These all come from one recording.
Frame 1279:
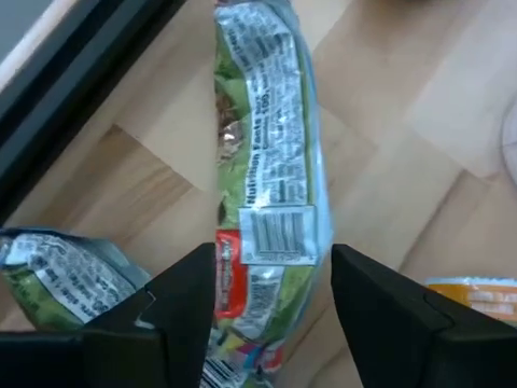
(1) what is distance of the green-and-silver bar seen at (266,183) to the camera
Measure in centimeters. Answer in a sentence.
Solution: The green-and-silver bar seen at (266,183) is at a depth of 11.0 cm.
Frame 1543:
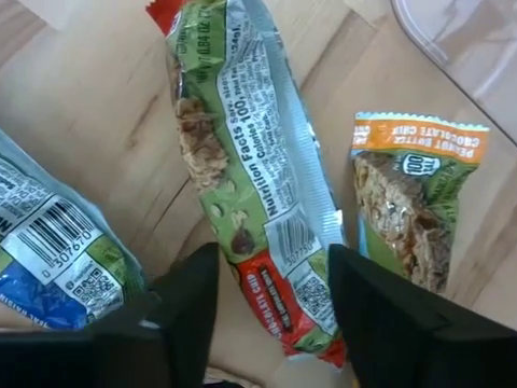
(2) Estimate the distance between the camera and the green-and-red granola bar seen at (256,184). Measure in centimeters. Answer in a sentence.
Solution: The green-and-red granola bar seen at (256,184) appears at a camera distance of 10.2 cm.
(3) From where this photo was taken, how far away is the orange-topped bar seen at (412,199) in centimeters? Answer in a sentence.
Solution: The orange-topped bar seen at (412,199) sits 11.5 cm from the camera.
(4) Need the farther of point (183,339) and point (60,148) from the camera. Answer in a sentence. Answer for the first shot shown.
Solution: Of the pair point (183,339) and point (60,148), the one farther out is point (60,148).
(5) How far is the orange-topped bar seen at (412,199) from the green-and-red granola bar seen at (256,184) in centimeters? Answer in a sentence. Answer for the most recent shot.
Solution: In the real scene, the orange-topped bar seen at (412,199) and the green-and-red granola bar seen at (256,184) are separated by 5.2 cm, point to point.
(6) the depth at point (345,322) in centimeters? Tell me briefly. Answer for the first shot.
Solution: In camera coordinates, point (345,322) has a depth of 9.5 cm.
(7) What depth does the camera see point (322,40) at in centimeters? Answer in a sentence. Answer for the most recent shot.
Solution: From the look of it, point (322,40) is 12.7 cm from the camera.
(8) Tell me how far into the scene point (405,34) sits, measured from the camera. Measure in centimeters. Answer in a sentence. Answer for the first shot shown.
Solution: From where the picture was taken, point (405,34) is about 14.3 cm away.
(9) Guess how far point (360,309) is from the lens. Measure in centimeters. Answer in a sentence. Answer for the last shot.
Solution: Relative to the camera, point (360,309) sits at a depth of 8.4 cm.
